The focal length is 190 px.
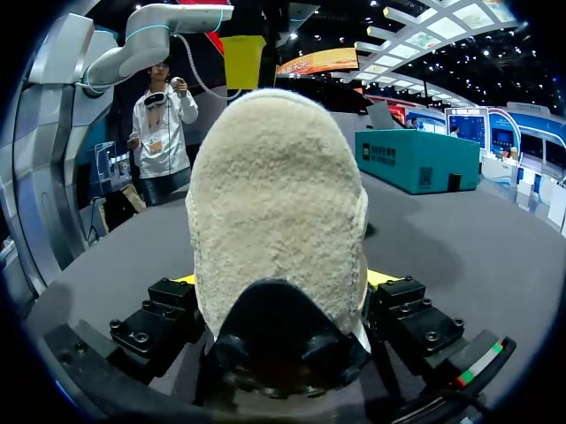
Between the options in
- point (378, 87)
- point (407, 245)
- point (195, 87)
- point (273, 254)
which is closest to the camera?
point (273, 254)

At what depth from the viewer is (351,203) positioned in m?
0.066

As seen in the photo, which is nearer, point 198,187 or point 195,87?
point 198,187

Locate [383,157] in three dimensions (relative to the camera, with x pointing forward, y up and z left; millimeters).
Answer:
(454, 125, -262)

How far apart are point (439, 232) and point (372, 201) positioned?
0.147 m

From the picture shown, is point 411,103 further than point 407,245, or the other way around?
point 411,103

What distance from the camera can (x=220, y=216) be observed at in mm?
63

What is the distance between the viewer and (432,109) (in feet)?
13.327

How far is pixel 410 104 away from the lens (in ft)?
13.958

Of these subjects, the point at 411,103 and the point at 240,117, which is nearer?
the point at 240,117

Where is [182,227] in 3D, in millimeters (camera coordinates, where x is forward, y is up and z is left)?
(262, -38, 165)

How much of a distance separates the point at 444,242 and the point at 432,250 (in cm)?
3.2

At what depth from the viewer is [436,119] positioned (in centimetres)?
406.8

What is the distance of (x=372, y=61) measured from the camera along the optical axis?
3.621 metres

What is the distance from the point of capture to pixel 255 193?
0.062 meters

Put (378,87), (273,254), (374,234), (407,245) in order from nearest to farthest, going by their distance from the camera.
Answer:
1. (273,254)
2. (407,245)
3. (374,234)
4. (378,87)

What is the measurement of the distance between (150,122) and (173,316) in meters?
1.435

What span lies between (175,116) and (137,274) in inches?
53.30

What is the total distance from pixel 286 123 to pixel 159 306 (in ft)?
0.306

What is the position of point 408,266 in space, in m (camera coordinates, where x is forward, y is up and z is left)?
(0.146, -0.060, -0.116)

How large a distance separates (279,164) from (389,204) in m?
0.302

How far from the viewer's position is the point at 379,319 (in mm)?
67

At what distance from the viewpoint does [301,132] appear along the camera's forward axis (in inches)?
2.41
